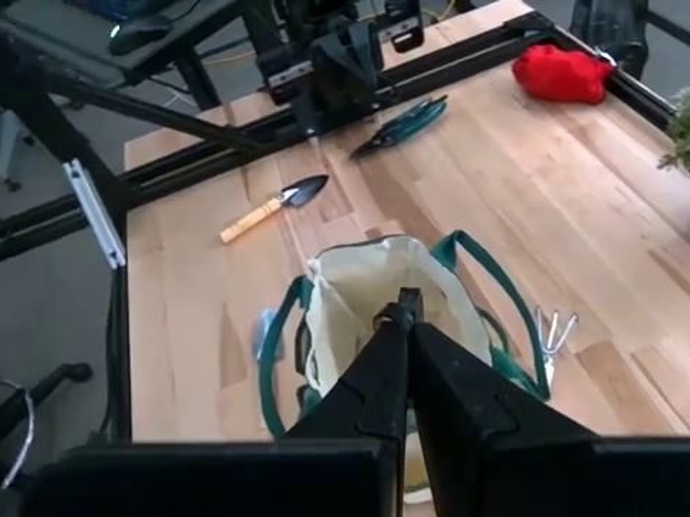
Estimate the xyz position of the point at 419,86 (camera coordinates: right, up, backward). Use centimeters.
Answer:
(12.0, 27.6, -74.1)

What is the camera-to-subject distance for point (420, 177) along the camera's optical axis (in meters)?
0.64

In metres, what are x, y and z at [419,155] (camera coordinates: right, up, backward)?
(0.107, 0.147, -0.662)

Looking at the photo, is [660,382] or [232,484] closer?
[232,484]

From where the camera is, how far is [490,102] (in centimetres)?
69.5

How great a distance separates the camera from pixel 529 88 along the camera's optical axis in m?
0.66

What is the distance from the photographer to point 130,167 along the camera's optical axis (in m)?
0.79

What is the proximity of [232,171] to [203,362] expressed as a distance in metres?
0.32

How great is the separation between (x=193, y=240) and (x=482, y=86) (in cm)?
49.9

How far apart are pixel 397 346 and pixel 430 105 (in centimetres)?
66.8

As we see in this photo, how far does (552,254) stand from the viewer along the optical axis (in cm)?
51.4

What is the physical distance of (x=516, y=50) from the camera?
73.5cm

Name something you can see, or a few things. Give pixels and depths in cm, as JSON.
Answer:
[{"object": "pruning shears", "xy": [396, 128], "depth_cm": 68.6}]

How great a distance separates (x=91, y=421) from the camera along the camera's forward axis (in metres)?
1.51

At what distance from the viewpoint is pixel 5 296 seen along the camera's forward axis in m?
1.97

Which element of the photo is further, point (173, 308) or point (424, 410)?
point (173, 308)

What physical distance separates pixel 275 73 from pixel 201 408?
36.4 cm

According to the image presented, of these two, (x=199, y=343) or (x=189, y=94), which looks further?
(x=189, y=94)
